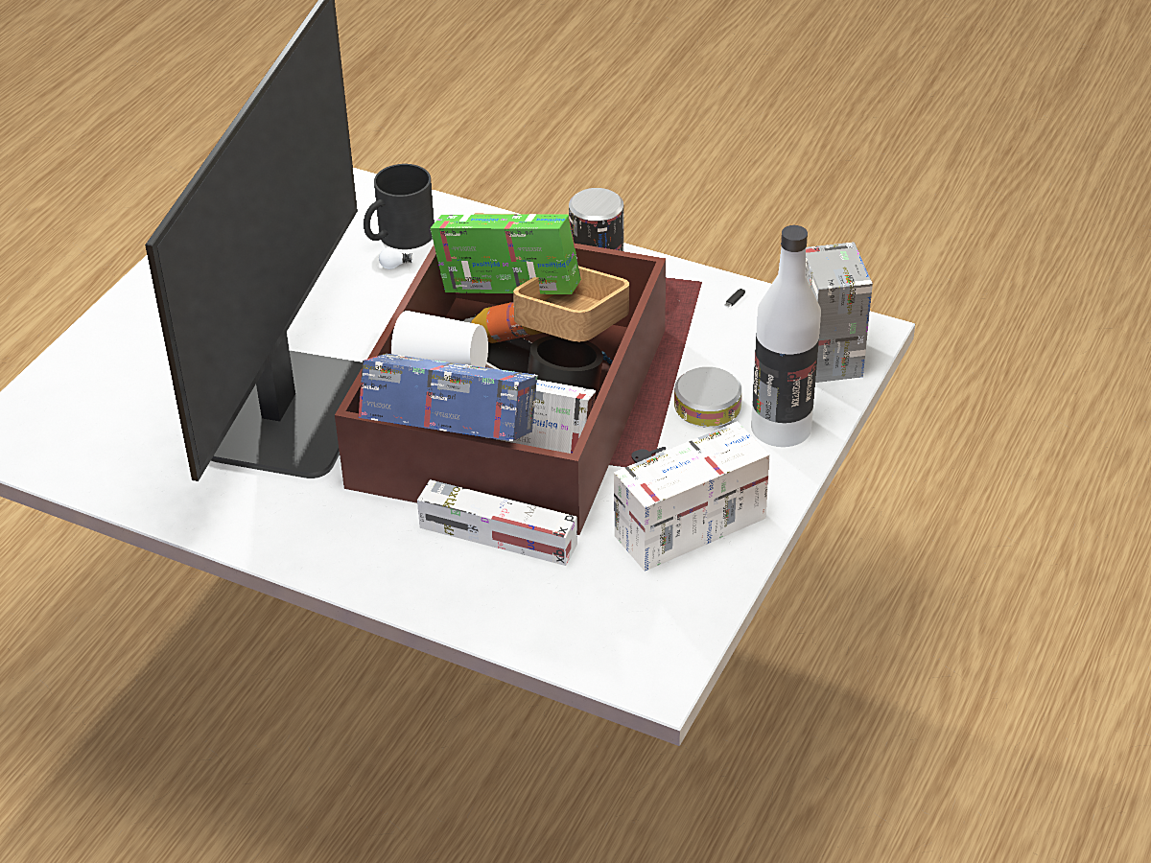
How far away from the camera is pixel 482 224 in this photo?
8.332 feet

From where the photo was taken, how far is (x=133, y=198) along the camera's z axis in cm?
400.5

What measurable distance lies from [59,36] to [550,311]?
7.892ft

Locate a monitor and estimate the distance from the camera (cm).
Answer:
[261,268], 235.5 cm

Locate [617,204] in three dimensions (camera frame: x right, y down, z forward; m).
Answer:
(0.056, -0.305, 2.693)

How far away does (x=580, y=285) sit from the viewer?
258.0cm

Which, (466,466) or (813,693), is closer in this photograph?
(466,466)

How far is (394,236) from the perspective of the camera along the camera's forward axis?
9.178 ft

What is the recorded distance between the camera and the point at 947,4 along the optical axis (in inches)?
177.82

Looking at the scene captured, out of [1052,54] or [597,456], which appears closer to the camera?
[597,456]

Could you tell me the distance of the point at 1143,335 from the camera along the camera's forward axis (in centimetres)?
363.3

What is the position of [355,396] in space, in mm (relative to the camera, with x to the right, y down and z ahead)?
(-263, -42, 2397)

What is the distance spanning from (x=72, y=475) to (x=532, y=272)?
625 mm

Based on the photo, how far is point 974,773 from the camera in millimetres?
2899

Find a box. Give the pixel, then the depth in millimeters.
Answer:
(505, 252), 2540 millimeters

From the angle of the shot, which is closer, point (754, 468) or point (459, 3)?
point (754, 468)

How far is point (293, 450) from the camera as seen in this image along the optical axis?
2488 mm

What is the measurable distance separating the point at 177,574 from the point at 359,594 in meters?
0.988

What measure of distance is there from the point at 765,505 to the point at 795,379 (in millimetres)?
161
